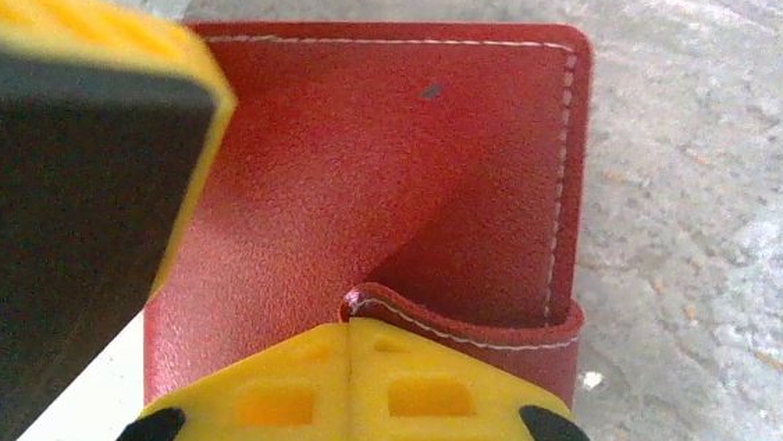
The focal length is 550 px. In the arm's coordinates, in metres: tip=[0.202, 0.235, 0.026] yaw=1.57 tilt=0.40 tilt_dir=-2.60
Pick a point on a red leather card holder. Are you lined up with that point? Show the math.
Red leather card holder: at (455, 170)
Going straight down, the gripper lands at: (367, 310)
Gap right in the image ≈ 0.017 m
Gap up in the image ≈ 0.030 m
Image right, in the arm's axes = (cos(yaw), sin(yaw)) = (cos(1.57), sin(1.57)) = (0.001, 1.000)
Image up, in the arm's axes = (-sin(yaw), cos(yaw)) = (-1.000, 0.001)
Move = gap right × image right + gap up × image up = 0.017 × (0.001, 1.000) + 0.030 × (-1.000, 0.001) = (-0.030, 0.017) m
Target = tip + move = (0.202, 0.235) + (-0.030, 0.017) = (0.172, 0.252) m
Distance to move = √((-0.030)² + 0.017²) = 0.034 m
Lined up (within 0.02 m)? 0.034 ≥ 0.02, so no
